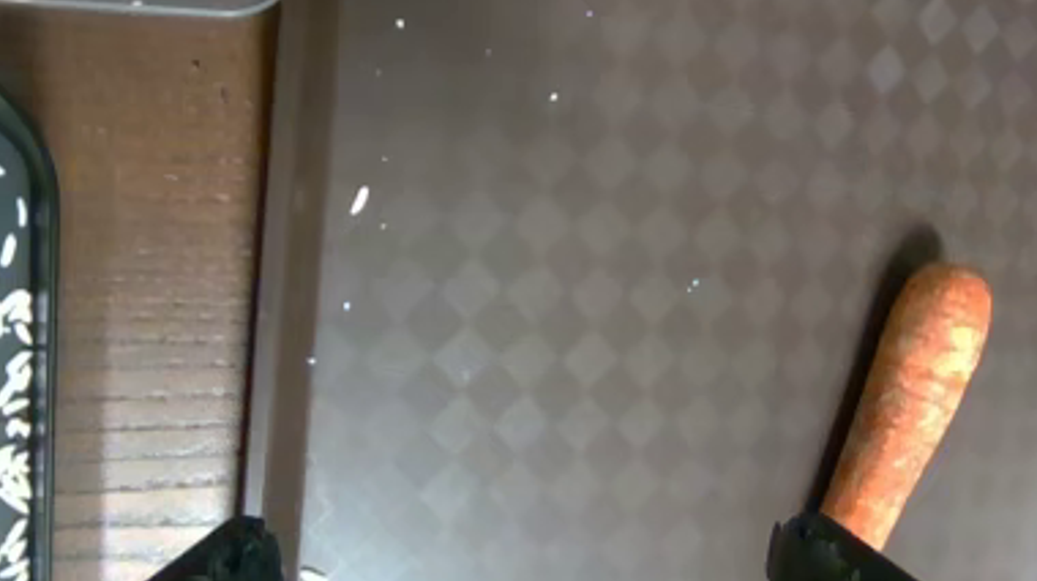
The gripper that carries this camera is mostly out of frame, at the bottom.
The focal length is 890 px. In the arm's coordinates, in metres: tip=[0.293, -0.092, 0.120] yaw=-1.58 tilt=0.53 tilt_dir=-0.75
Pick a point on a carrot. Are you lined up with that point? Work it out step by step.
Carrot: pixel (940, 315)
Spot straight below the gripper: (319, 348)
Offset right in the image ~ 0.170 m
Offset up in the image ~ 0.004 m
Image right, in the arm's axes = (cos(yaw), sin(yaw)) = (cos(-1.58), sin(-1.58)) = (-0.009, -1.000)
Image up, in the arm's axes = (-sin(yaw), cos(yaw)) = (1.000, -0.009)
Move = offset right * image right + offset up * image up = 0.170 * (-0.009, -1.000) + 0.004 * (1.000, -0.009) = (0.002, -0.170) m
Target = tip + move = (0.293, -0.092) + (0.002, -0.170) = (0.295, -0.262) m
Distance to move = sqrt(0.002**2 + (-0.170)**2) = 0.170 m
Lined up (within 0.02 m)? 0.170 >= 0.02, so no
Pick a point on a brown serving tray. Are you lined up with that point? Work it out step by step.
Brown serving tray: pixel (746, 17)
Spot straight below the gripper: (319, 348)
Offset right in the image ~ 0.117 m
Offset up in the image ~ 0.087 m
Image right, in the arm's axes = (cos(yaw), sin(yaw)) = (cos(-1.58), sin(-1.58)) = (-0.009, -1.000)
Image up, in the arm's axes = (-sin(yaw), cos(yaw)) = (1.000, -0.009)
Move = offset right * image right + offset up * image up = 0.117 * (-0.009, -1.000) + 0.087 * (1.000, -0.009) = (0.086, -0.118) m
Target = tip + move = (0.293, -0.092) + (0.086, -0.118) = (0.379, -0.210) m
Distance to move = sqrt(0.086**2 + (-0.118)**2) = 0.146 m
Lined up (within 0.02 m)? 0.146 >= 0.02, so no
